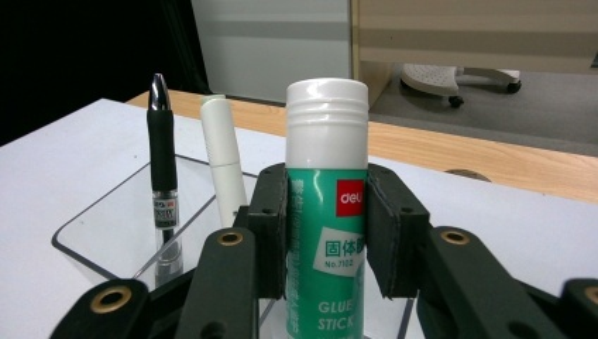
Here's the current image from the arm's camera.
Say the depth of the spot at [309, 230]. In feet, please.
Approx. 0.3 feet.
what's the gap in depth from the green glue stick seen at [326, 212] to the spot at [546, 120]
In feet, please.
Approx. 4.3 feet.
At which pixel can you see the black pen, and how far away, in feet?
[162, 175], 0.5 feet
